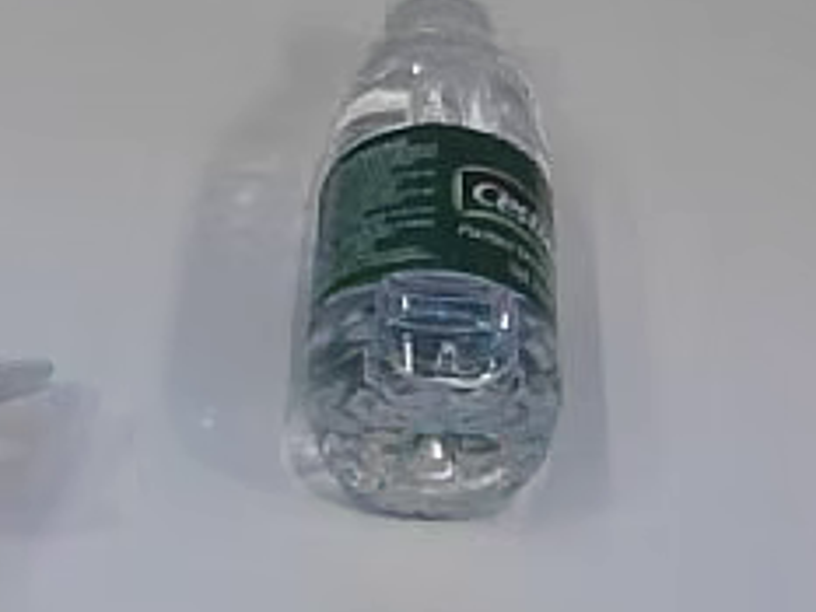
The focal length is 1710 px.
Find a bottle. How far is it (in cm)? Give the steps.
Location: (429, 354)
Edge pixels: (313, 253), (551, 253)
Span in the image = 551 − 313 = 238 px
True span ≈ 5.7 cm
Distance from the camera = focal length × true span ÷ span in the image = 1710 × 5.7 ÷ 238 = 41.0 cm
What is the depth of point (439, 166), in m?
0.417
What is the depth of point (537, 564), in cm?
41.5
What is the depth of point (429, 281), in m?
0.393
